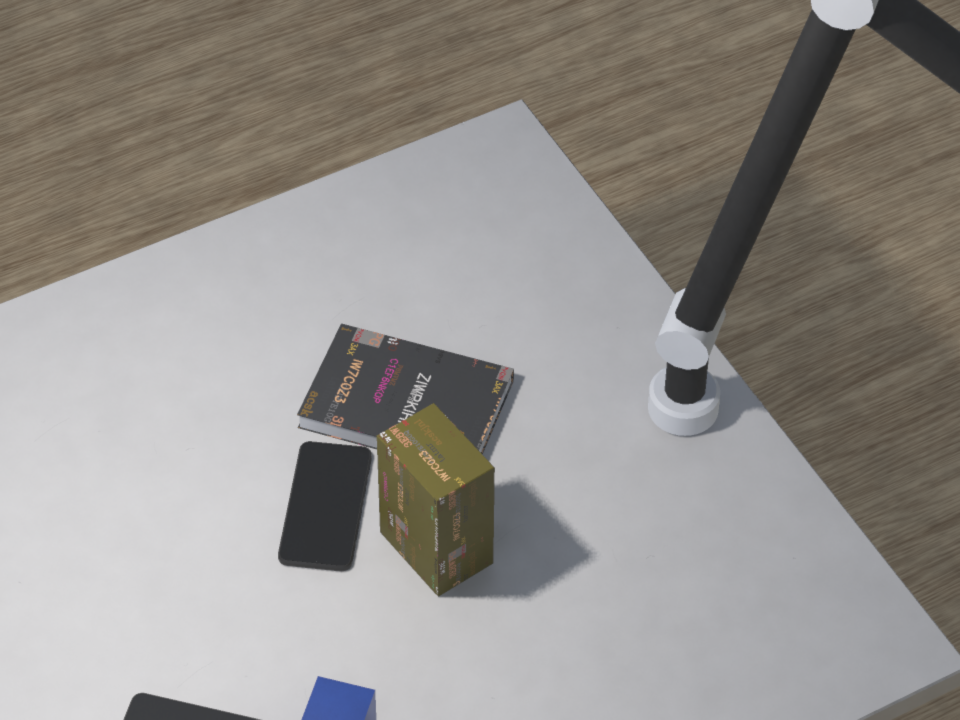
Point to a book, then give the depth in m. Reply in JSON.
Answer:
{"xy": [398, 386], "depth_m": 2.921}

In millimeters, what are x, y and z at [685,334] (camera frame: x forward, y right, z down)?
(2796, 197, -24)

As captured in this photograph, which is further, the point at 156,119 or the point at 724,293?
the point at 156,119

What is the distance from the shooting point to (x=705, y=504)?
285.5 cm

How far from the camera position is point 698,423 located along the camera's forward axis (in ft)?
9.493

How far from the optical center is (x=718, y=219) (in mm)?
2695

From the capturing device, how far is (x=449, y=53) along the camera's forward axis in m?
4.227

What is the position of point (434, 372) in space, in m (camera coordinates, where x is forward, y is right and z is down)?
(2.932, -0.046, 0.013)

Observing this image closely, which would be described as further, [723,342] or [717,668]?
[723,342]

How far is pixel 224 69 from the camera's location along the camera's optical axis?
4.203 metres

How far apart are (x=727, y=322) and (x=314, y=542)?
1215mm

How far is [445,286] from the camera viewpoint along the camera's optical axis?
119.46 inches

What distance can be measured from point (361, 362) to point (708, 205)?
1201mm

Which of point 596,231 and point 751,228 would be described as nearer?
point 751,228

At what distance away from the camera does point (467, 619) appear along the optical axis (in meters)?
2.767

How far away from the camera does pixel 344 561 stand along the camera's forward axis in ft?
9.183

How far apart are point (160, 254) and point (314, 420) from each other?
0.291 metres

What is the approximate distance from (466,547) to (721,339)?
1194 mm
